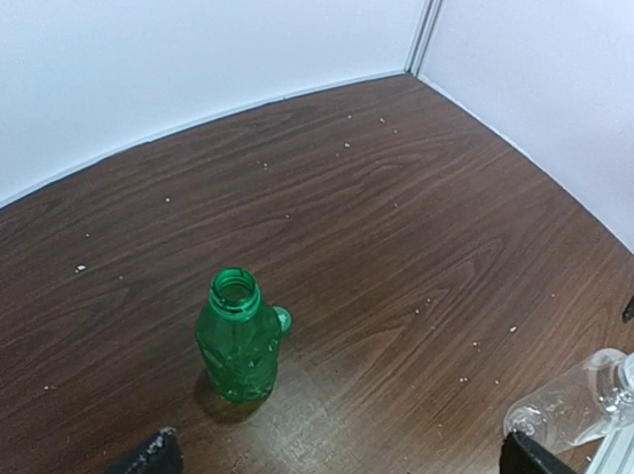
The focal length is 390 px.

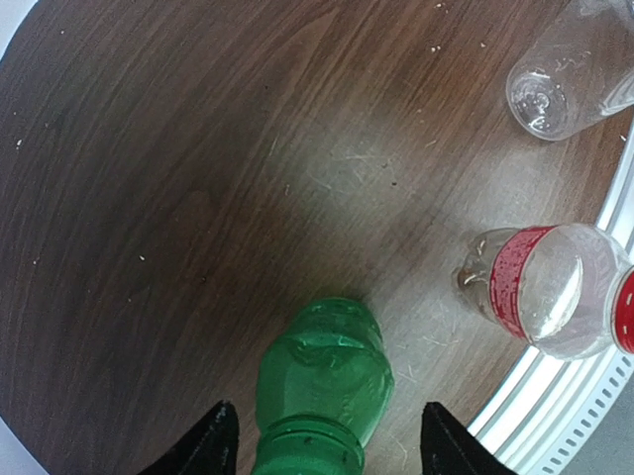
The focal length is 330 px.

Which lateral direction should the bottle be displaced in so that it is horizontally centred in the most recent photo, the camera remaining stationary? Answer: Left.
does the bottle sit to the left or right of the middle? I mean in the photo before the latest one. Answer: Right.
